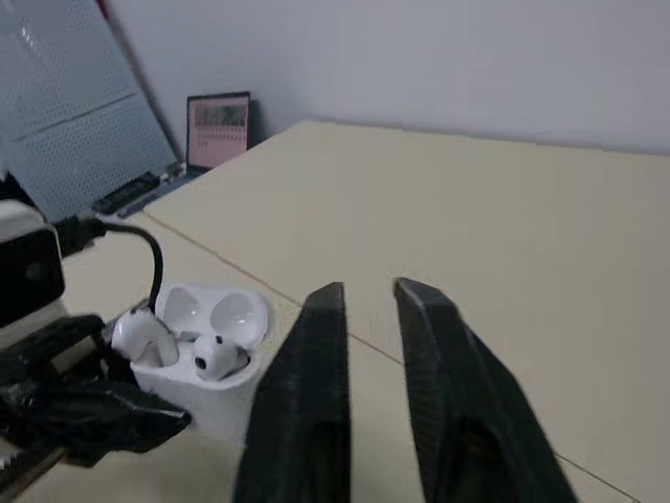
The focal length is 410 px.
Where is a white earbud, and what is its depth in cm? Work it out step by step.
Position in the image: (140, 337)
Edge pixels: (119, 320), (175, 362)
Apparent size = √((175 − 119)² + (362 − 320)²) = 70 px
Physical size ≈ 2.6 cm
Depth = focal length × physical size ÷ apparent size = 410 × 2.6 ÷ 70 = 15.2 cm
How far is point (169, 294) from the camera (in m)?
0.16
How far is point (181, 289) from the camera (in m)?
0.16
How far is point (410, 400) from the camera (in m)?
0.08
